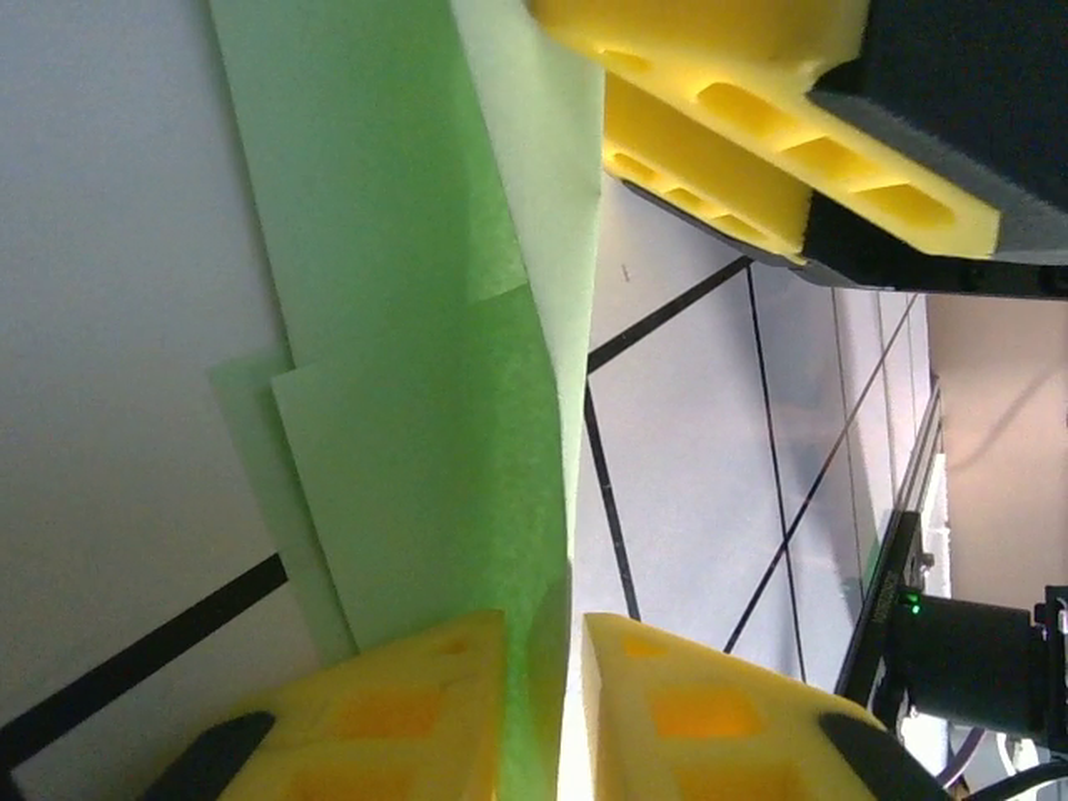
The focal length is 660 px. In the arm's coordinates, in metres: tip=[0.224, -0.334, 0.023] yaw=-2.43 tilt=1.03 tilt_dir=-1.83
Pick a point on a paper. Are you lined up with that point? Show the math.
Paper: at (419, 384)
Where the gripper would land if lowered straight down: (540, 644)
Gap right in the image: about -0.015 m
Gap up in the image: about 0.036 m
Image right, in the arm's axes = (cos(yaw), sin(yaw)) = (cos(-2.43), sin(-2.43)) = (-0.757, -0.653)
Image up, in the arm's axes = (-sin(yaw), cos(yaw)) = (0.653, -0.757)
Move = gap right * image right + gap up * image up = -0.015 * (-0.757, -0.653) + 0.036 * (0.653, -0.757) = (0.035, -0.017) m
New position = tip + move = (0.224, -0.334) + (0.035, -0.017) = (0.259, -0.351) m
Length of the move = sqrt(0.035^2 + (-0.017)^2) = 0.039 m
Lined up (within 0.02 m)? 0.039 >= 0.02, so no
